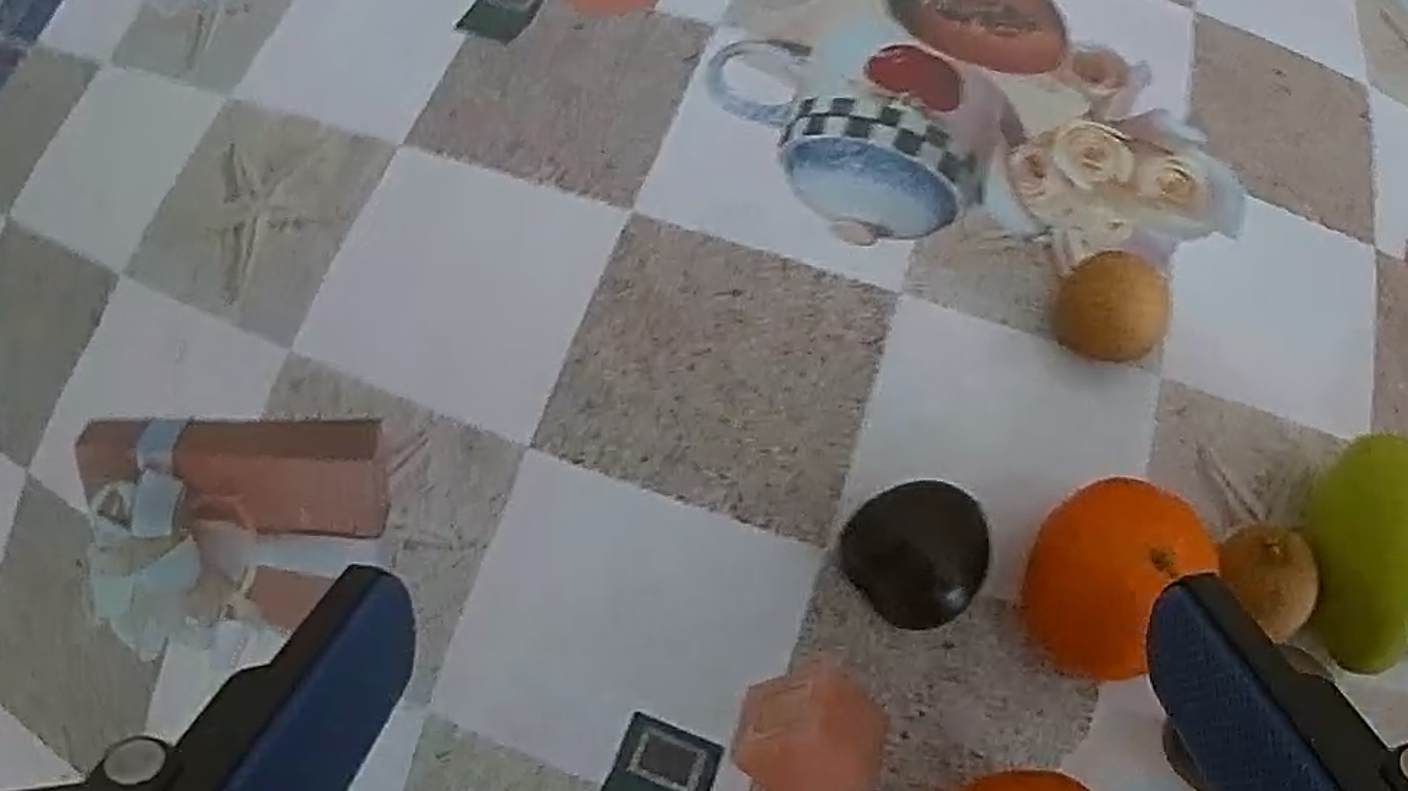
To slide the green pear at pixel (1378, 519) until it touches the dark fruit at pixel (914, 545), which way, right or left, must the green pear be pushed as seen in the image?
Left.
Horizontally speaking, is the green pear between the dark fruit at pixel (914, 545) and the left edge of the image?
No.
